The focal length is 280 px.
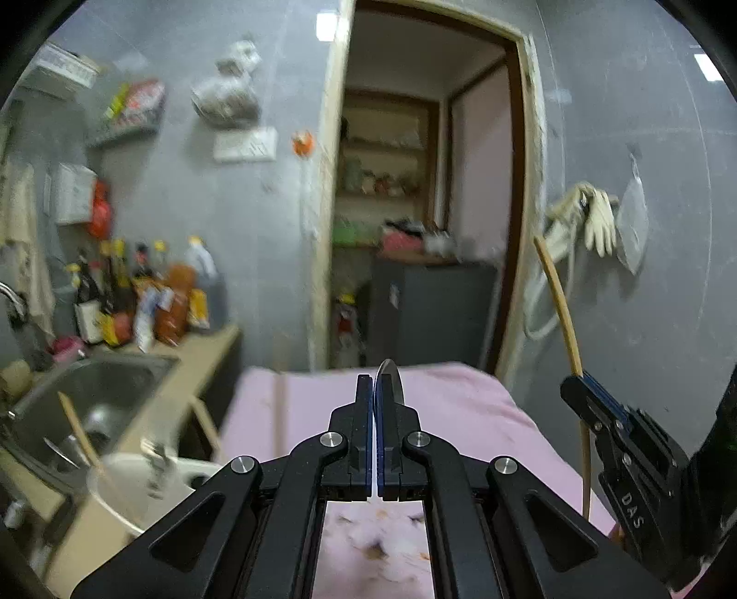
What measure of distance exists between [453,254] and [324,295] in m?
0.982

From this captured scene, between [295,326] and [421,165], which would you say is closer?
[295,326]

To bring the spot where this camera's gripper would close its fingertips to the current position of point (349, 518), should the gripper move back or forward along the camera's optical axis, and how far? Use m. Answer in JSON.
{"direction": "forward", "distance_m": 0.115}

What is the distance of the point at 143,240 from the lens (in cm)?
62.5

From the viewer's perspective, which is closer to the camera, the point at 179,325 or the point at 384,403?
the point at 384,403

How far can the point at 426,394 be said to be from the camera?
47.9cm

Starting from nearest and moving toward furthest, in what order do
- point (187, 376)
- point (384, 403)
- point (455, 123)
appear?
point (384, 403)
point (187, 376)
point (455, 123)

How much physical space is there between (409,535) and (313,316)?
651mm

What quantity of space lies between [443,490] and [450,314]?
1282mm

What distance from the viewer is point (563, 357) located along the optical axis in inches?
33.10

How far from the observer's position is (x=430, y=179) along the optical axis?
190.3 centimetres

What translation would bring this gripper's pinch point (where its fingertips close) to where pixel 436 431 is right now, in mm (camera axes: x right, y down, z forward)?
(102, 148, 265)

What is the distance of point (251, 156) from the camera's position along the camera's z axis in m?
0.626

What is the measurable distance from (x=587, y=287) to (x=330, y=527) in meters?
0.963

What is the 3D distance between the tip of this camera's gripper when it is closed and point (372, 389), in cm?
1.7

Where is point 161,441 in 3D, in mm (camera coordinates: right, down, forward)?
(-302, 189, 295)

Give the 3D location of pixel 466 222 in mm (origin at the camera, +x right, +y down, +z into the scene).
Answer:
(603, -550, 1639)

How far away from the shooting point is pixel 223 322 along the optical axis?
0.705 meters

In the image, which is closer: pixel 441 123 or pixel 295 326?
pixel 295 326

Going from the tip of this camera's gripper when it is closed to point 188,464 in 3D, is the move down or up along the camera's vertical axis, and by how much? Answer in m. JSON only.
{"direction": "down", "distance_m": 0.087}

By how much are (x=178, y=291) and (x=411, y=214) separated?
1.836 m

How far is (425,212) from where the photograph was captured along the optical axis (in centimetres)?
197.7

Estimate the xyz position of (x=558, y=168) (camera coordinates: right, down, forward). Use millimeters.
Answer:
(695, -523, 774)

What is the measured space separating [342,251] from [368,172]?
0.641m

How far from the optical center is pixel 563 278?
830 mm

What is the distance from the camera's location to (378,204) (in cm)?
202.2

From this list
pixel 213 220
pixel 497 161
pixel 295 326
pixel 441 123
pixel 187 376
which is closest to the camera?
pixel 187 376
